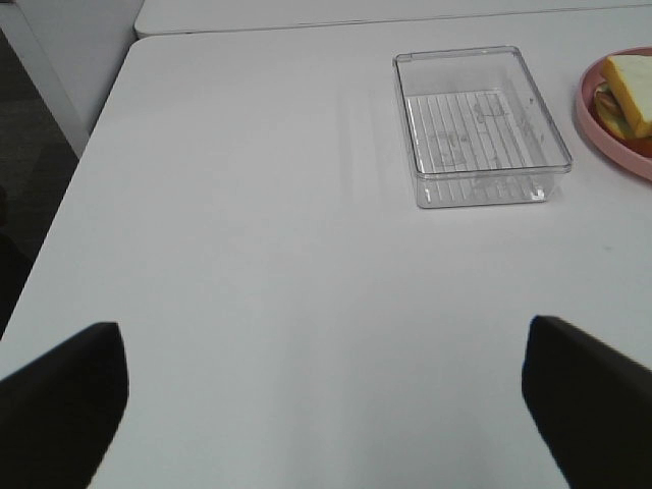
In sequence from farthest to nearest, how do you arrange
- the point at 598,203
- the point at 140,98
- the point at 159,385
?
the point at 140,98 > the point at 598,203 > the point at 159,385

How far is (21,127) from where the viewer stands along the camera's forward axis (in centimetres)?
183.7

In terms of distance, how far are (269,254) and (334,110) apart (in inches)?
8.23

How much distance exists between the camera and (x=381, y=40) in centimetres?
65.9

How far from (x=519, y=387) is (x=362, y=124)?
312 mm

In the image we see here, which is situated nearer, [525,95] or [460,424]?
[460,424]

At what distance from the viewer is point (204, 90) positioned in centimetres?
61.0

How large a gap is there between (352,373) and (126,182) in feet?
0.997

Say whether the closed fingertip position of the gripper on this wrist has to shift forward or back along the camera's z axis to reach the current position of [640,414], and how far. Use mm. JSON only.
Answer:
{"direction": "back", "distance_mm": 39}

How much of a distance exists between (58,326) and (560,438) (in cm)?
40.4

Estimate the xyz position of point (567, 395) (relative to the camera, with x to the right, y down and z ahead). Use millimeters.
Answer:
(50, 35, 103)

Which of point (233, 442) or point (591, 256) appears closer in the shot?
point (233, 442)

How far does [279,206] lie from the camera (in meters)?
0.481

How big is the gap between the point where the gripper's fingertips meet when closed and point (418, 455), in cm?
25.1

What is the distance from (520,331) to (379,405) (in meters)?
0.123

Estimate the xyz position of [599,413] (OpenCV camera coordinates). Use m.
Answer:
(0.051, 0.035, 0.093)

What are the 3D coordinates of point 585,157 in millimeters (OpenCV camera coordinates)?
(258, -64, 501)

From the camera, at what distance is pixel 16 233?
4.959ft

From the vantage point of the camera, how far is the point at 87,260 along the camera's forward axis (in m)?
0.452

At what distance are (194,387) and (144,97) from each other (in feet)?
1.248

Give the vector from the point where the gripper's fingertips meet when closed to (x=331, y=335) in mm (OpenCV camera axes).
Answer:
(6, 57, 269)

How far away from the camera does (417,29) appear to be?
0.671m

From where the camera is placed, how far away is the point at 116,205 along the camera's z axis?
0.494 meters

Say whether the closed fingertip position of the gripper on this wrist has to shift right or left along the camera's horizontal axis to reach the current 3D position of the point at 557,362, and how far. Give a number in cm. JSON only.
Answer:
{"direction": "right", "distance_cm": 4.9}

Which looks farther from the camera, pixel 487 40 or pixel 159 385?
pixel 487 40

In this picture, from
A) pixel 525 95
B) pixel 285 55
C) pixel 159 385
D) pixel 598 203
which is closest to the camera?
pixel 159 385

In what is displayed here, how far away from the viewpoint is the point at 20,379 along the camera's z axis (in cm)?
9.0
